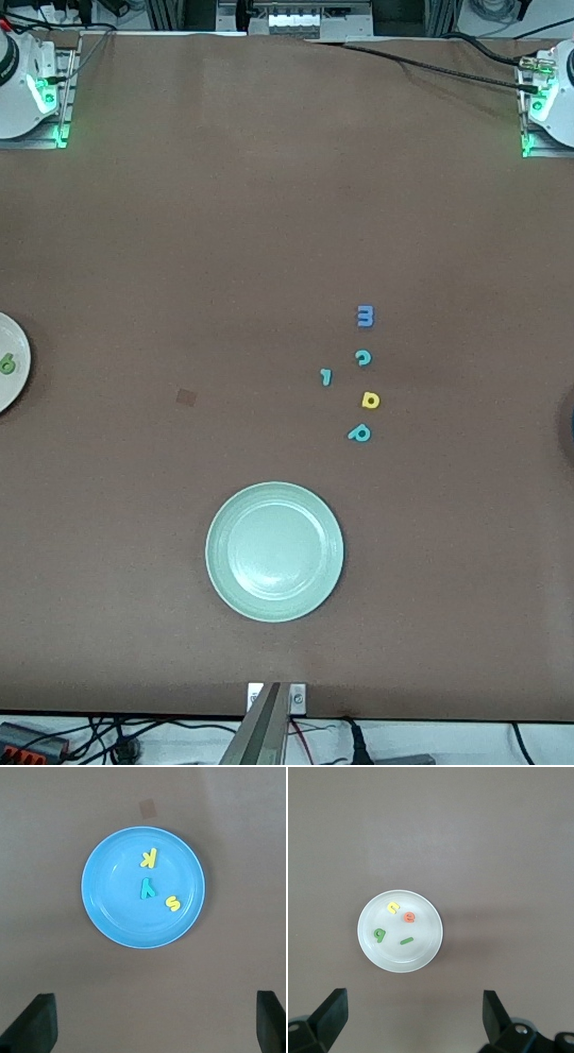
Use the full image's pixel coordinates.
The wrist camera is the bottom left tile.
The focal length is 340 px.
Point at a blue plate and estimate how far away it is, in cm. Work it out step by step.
Position in the image: (111, 897)
Opposite edges: (81, 887), (205, 887)
Span in the image = 205 − 81 = 124 px
Real span ≈ 19.9 cm
Depth = focal length × real span / span in the image = 340 × 19.9 / 124 = 54.6 cm
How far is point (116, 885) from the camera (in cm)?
56.2
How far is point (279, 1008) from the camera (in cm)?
13.1
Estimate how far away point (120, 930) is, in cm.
56.3
